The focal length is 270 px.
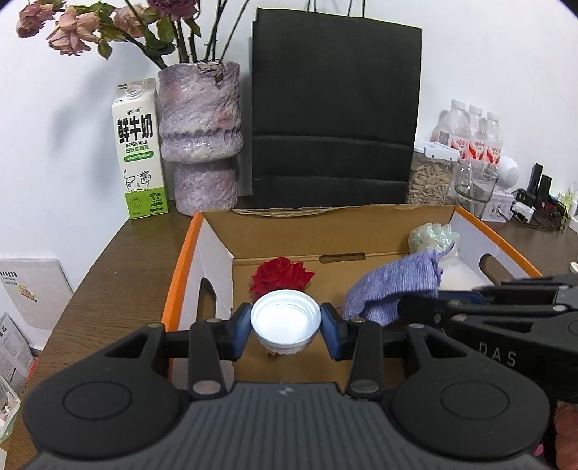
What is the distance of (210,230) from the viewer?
275 millimetres

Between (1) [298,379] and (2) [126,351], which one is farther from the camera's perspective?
(1) [298,379]

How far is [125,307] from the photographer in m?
0.244

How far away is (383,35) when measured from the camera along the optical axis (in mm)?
290

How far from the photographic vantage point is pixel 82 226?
0.518 meters

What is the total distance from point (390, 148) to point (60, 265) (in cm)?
85.3

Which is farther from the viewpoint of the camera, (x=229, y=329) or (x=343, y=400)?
(x=229, y=329)

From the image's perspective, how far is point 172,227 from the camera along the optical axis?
0.392m

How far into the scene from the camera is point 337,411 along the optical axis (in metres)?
0.051

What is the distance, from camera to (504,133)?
1.575 feet

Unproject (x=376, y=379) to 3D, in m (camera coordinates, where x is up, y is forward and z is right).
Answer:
(-0.037, 0.063, 0.024)

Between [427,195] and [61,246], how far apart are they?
2.871 feet

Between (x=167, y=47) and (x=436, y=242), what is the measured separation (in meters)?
0.432

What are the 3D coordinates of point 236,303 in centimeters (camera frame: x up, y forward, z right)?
(-5.9, 25.3, -4.8)

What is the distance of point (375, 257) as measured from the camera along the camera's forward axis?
330 millimetres

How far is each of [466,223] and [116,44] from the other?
2.174 ft

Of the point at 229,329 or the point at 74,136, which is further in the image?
the point at 74,136
